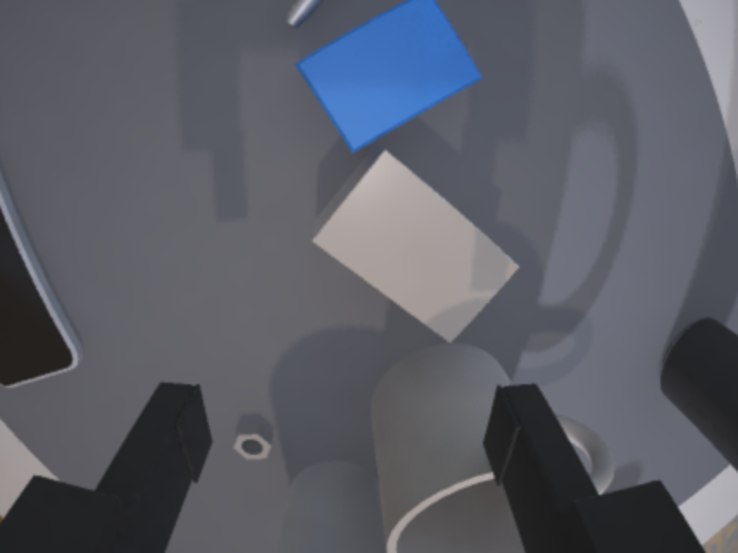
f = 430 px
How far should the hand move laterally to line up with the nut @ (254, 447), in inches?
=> left: 1.7 inches
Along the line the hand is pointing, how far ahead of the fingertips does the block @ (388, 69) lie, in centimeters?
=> approx. 4.9 centimeters
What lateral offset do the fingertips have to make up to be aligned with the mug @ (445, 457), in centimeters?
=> right: 3.0 centimeters
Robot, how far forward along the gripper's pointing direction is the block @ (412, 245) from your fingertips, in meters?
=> approx. 0.041 meters
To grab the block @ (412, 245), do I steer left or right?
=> right
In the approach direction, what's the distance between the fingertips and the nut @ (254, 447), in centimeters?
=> approx. 6.1 centimeters
